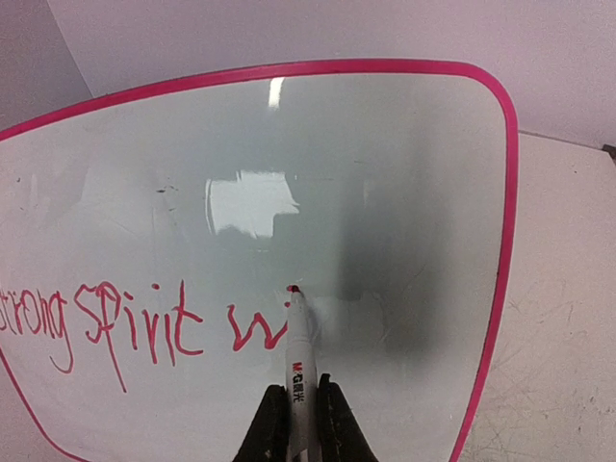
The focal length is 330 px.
### Distance, pixel column 62, row 328 to pixel column 345, row 199 (centimetres)? Round it. Format: JSON
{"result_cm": 19}

### quick check: pixel column 65, row 434 or pixel column 62, row 328 closer to cam? Format: JSON
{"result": "pixel column 62, row 328"}

### Please report the distance between the lens and pixel column 22, row 291. Use centimetres. Round it. Format: JSON
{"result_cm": 17}

### Can you tell if pixel column 345, row 199 is closer to the camera than pixel column 301, row 51? Format: JSON
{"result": true}

### In this picture, how far from the camera is pixel column 237, row 289 (centimetres)? Round it. Format: JSON
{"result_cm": 15}

### Give the depth of pixel column 144, row 243 relative to the camera. Use centimetres. Round it. Format: JSON
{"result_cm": 15}

